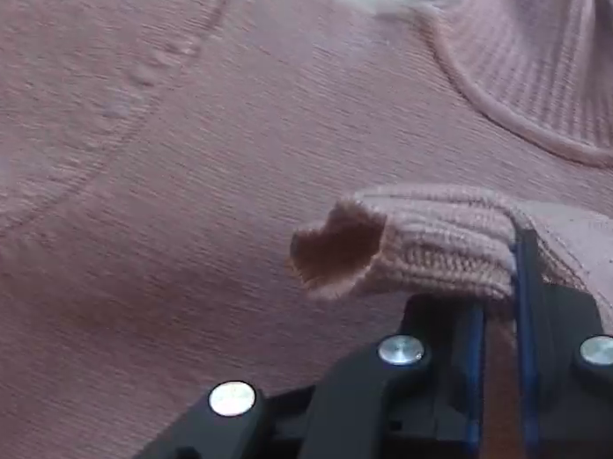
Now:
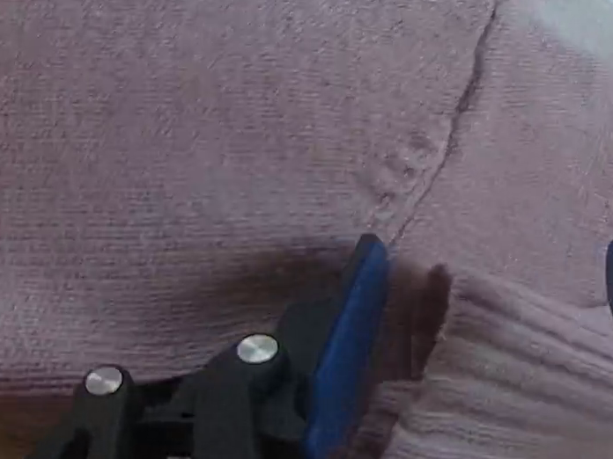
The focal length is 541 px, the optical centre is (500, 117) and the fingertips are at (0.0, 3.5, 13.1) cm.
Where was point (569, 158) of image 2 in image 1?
[307, 71]
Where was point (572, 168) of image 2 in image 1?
[309, 78]
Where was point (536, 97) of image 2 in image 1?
[276, 24]
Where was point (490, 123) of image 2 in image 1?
[231, 41]
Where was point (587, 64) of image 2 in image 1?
[327, 2]
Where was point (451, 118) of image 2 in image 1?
[197, 35]
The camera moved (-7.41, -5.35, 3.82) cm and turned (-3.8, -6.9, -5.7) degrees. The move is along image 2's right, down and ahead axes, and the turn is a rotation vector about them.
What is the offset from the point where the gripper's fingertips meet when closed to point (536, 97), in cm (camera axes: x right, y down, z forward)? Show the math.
In image 1: (276, 24)
Lens distortion: too large to triangulate
Depth by eye ≈ 17.4 cm
Right of the camera = (x − centre x) × depth / focal length = (536 − 500) × 17.4 / 541 = 1.2 cm
Down from the camera = (y − centre y) × depth / focal length = (97 − 117) × 17.4 / 541 = -0.6 cm
Offset = (right, down, depth) − fingertips = (1.2, -0.6, 17.4) − (0.0, 3.5, 13.1) = (1.2, -4.1, 4.3) cm
Is that point where the fingertips would close? no
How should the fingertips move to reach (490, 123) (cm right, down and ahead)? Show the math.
In image 1: (231, 41)
Lens distortion: too large to triangulate
Depth by eye ≈ 15.8 cm
Right of the camera = (x − centre x) × depth / focal length = (490 − 500) × 15.8 / 541 = -0.3 cm
Down from the camera = (y − centre y) × depth / focal length = (123 − 117) × 15.8 / 541 = 0.2 cm
Offset = (right, down, depth) − fingertips = (-0.3, 0.2, 15.8) − (0.0, 3.5, 13.1) = (-0.3, -3.3, 2.7) cm
Is that point where the fingertips would close? no
